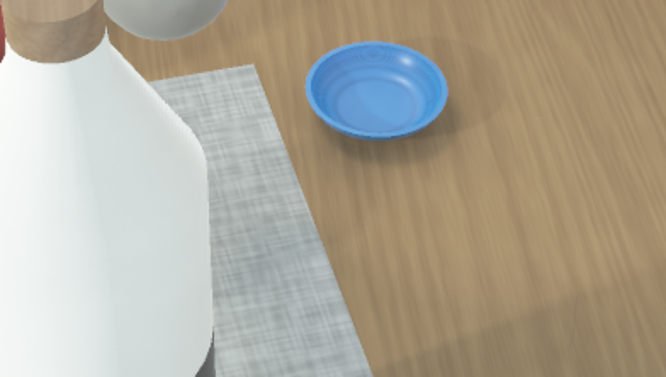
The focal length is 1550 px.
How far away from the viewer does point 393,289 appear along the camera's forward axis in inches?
30.82

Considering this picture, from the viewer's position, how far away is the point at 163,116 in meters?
0.492

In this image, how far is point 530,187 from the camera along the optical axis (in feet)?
2.742

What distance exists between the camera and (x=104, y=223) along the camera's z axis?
1.552 feet

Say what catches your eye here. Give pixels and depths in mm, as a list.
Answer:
- bowl (376, 90): 880 mm

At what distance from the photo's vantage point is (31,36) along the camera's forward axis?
1.457ft
